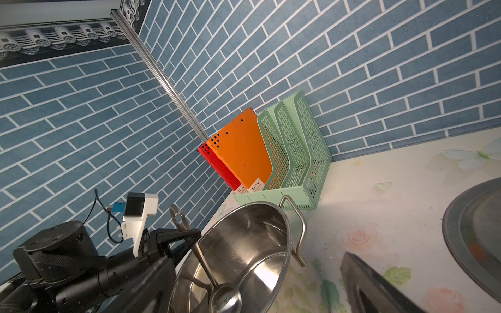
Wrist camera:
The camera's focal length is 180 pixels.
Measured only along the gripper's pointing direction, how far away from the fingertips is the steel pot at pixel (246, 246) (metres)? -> 0.256 m
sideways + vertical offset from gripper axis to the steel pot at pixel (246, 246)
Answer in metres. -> 0.020 m to the left, then 0.299 m down
